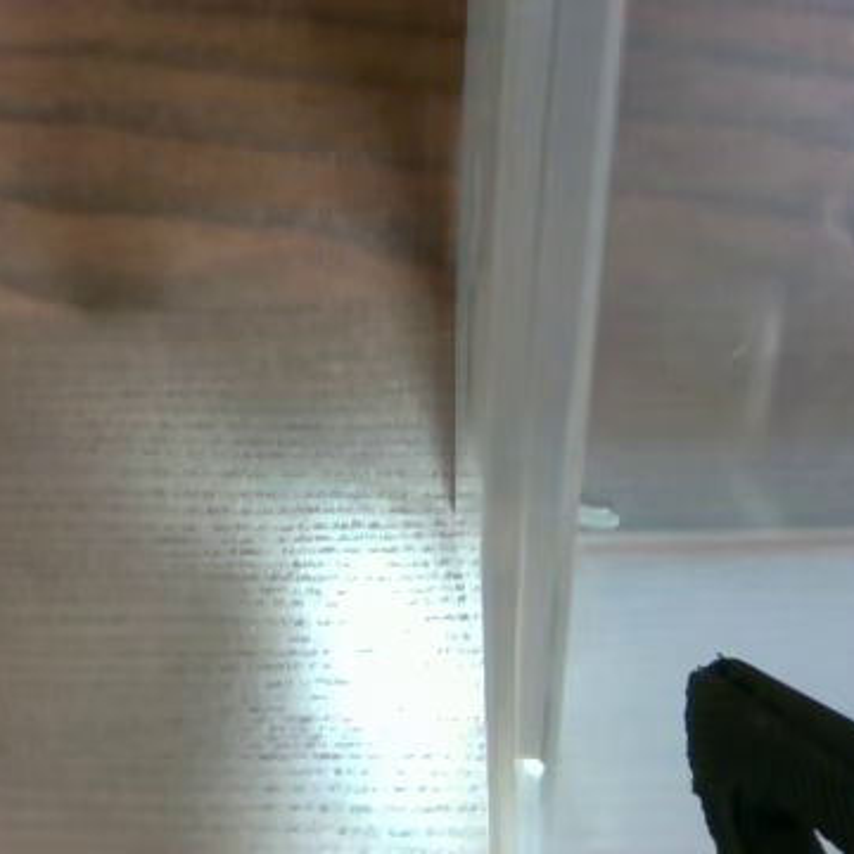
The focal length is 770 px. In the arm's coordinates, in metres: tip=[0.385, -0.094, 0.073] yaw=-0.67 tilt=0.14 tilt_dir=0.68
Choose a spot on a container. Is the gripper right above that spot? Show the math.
Container: at (530, 357)
Where the gripper would land: (306, 461)
Offset right in the picture ≈ 0.048 m
Offset up in the picture ≈ 0.024 m
Picture right, in the arm's axes = (cos(yaw), sin(yaw)) = (cos(-0.67), sin(-0.67)) = (0.784, -0.621)
Picture up, in the arm's axes = (-sin(yaw), cos(yaw)) = (0.621, 0.784)
Move = offset right × picture right + offset up × picture up = 0.048 × (0.784, -0.621) + 0.024 × (0.621, 0.784) = (0.053, -0.011) m
Goal = tip + move = (0.385, -0.094) + (0.053, -0.011) = (0.438, -0.105) m
Distance to move = √(0.053² + (-0.011)²) = 0.054 m
Lined up (within 0.02 m)? 0.054 ≥ 0.02, so no
